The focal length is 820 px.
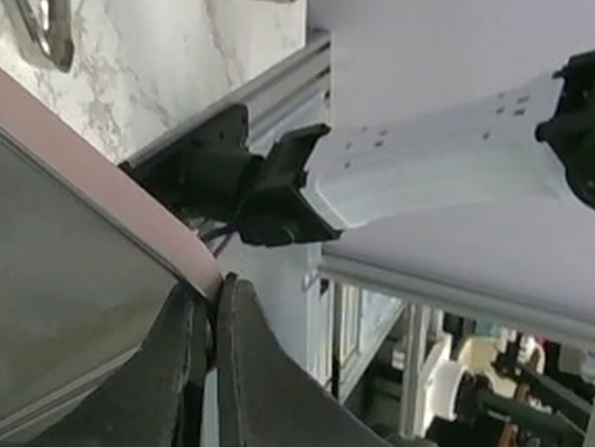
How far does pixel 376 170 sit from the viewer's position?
0.555 metres

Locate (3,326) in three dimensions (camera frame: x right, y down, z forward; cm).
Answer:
(-5.2, 1.8, 14.1)

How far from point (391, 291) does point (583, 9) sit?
0.401 meters

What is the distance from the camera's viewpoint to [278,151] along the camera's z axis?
0.632m

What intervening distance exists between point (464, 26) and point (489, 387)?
34.86 inches

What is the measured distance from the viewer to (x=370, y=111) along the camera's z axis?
3.123 ft

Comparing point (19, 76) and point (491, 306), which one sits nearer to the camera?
point (19, 76)

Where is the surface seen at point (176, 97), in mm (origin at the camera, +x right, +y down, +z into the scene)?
(-100, -104, 663)

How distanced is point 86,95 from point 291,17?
32.4cm

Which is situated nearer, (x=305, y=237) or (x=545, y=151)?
(x=545, y=151)

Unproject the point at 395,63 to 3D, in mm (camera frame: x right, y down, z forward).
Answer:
(107, -177, 909)

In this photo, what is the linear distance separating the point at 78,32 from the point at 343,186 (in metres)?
0.211

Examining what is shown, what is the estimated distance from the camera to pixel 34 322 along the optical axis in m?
0.140

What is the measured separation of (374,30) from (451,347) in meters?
0.830

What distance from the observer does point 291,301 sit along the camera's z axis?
0.988 metres

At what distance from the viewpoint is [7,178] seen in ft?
0.405

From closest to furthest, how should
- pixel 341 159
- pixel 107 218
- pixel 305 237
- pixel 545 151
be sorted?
pixel 107 218 < pixel 545 151 < pixel 341 159 < pixel 305 237

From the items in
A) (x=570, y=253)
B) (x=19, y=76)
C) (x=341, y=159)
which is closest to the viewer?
(x=19, y=76)

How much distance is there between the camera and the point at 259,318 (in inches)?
4.23

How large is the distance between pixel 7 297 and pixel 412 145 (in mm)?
423

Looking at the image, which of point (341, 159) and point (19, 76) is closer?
point (19, 76)

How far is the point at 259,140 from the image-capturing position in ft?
2.689

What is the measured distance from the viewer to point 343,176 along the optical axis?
0.574 meters
